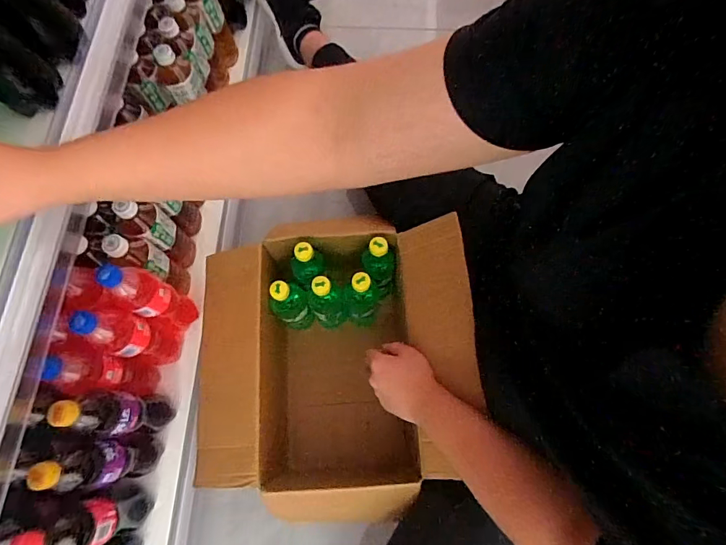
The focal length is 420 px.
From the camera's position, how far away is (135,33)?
0.74 meters

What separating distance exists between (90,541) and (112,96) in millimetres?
651

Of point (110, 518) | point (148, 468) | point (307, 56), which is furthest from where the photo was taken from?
point (307, 56)

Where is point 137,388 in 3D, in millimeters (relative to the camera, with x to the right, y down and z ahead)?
(-375, 192, 706)

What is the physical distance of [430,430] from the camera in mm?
544

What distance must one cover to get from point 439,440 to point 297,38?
95.2 centimetres

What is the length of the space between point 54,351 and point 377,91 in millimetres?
527

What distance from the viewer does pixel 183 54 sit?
750 mm

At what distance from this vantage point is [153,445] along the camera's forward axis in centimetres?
68.5

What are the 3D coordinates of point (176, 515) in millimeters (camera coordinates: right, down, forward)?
(-323, 420, 732)

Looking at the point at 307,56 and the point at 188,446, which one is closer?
the point at 188,446

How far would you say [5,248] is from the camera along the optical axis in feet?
1.28

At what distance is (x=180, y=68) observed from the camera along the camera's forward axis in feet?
2.44

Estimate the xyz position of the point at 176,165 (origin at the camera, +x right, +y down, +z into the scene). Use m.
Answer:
(-0.161, -0.092, 0.365)

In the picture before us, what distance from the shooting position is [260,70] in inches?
40.15

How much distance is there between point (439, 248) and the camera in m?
0.65

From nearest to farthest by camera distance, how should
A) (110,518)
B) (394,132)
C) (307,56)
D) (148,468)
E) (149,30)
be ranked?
(394,132), (110,518), (148,468), (149,30), (307,56)

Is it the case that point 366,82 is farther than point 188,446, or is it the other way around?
point 188,446

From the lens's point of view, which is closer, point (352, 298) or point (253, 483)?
point (253, 483)

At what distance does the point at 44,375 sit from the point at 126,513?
0.854ft

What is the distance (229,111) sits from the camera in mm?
357

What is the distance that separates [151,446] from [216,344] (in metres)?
0.19

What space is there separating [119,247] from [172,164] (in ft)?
1.02
